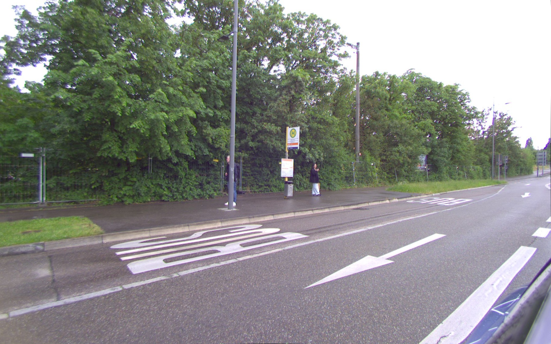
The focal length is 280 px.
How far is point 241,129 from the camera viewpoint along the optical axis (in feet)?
52.7

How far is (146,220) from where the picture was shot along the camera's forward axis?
7.79m

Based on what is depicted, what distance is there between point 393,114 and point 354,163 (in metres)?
9.29

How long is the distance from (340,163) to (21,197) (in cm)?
1738

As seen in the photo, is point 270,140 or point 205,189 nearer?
point 205,189

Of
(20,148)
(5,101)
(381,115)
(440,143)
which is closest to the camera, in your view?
(20,148)

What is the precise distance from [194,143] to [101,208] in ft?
14.4

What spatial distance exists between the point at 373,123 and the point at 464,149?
16.0m

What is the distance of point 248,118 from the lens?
1590 centimetres

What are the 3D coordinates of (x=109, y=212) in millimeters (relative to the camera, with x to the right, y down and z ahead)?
(-5054, 1319, 8888)

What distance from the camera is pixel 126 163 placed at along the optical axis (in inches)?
461

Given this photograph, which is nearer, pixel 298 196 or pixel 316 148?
pixel 298 196

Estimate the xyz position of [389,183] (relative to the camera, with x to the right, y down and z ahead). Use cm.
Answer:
(1015, 120, 2464)

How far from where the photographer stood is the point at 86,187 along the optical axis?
10802 millimetres

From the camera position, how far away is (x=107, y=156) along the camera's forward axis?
1174cm

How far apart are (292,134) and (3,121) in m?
11.1

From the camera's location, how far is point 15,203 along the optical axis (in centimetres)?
940

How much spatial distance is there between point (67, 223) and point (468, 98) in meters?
43.1

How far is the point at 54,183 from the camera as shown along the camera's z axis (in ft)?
33.2

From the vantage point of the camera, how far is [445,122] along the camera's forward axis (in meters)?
37.7

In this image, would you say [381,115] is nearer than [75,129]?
No

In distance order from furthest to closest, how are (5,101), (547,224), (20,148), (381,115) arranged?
(381,115) > (5,101) > (20,148) > (547,224)

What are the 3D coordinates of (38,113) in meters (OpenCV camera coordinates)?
(-8.86, -2.03, 10.80)
